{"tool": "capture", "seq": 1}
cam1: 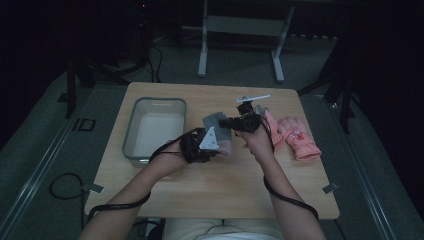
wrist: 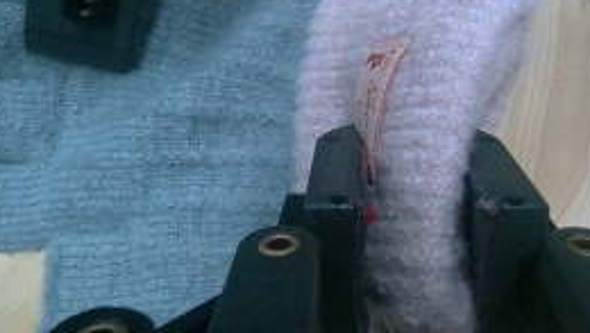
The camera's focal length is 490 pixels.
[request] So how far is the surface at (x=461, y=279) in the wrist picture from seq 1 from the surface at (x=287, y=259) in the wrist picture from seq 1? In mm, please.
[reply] 36
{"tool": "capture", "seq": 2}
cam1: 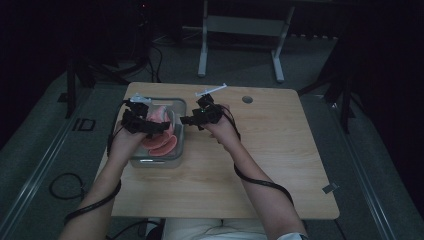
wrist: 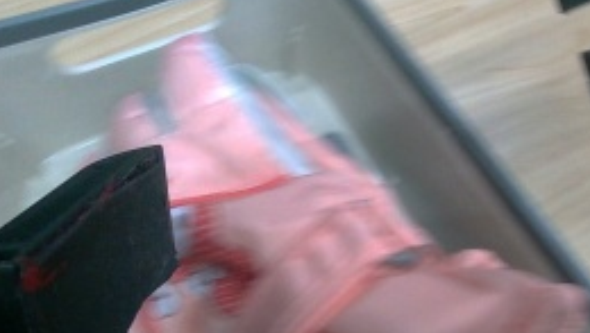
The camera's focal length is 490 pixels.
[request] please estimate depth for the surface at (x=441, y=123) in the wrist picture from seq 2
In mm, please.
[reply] 205
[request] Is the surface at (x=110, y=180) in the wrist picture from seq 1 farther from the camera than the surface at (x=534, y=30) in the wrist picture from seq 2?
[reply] No
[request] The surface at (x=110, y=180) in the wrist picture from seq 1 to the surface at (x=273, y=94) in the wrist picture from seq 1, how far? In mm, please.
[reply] 47
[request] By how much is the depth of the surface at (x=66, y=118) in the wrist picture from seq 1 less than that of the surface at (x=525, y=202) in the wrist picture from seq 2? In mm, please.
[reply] 40
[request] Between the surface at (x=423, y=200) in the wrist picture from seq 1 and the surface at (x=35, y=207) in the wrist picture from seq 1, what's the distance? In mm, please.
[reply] 102
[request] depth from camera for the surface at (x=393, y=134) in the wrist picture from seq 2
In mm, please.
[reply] 248
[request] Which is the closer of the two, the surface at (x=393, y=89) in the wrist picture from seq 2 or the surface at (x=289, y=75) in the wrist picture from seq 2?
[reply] surface at (x=393, y=89) in the wrist picture from seq 2
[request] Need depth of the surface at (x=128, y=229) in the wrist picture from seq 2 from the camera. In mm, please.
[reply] 78
